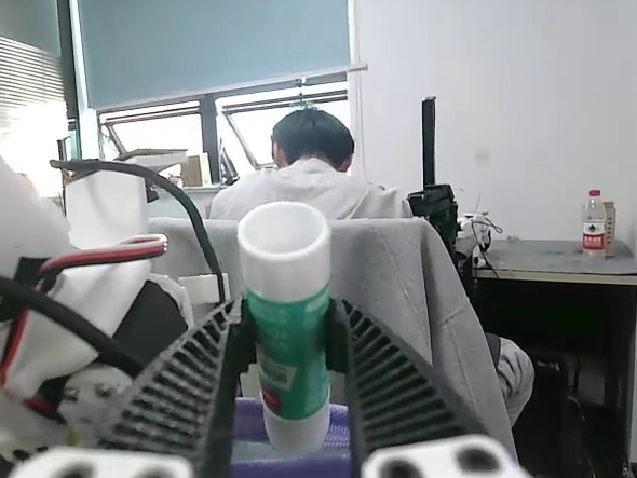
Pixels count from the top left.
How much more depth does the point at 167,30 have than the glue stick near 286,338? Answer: 2.17 m.
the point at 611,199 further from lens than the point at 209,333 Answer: Yes.
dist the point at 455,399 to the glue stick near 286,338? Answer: 0.05 m.
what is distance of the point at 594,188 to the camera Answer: 1.57 m.
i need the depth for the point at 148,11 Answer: 2.34 m.
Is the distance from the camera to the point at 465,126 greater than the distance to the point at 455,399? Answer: Yes.
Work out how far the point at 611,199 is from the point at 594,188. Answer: 0.06 m.
